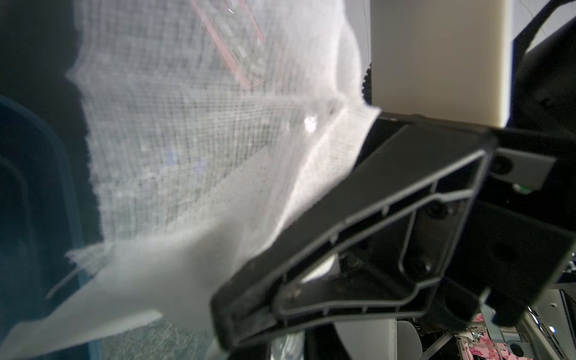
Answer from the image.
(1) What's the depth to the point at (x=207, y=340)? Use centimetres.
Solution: approximately 24.4 cm
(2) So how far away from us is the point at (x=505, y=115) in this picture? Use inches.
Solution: approximately 2.6 in
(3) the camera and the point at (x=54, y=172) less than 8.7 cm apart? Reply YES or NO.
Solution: NO
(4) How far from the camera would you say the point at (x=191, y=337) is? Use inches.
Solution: approximately 9.1 in
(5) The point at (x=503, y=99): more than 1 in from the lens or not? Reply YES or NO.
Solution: YES
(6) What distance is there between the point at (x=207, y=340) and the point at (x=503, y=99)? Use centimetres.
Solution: approximately 32.2 cm
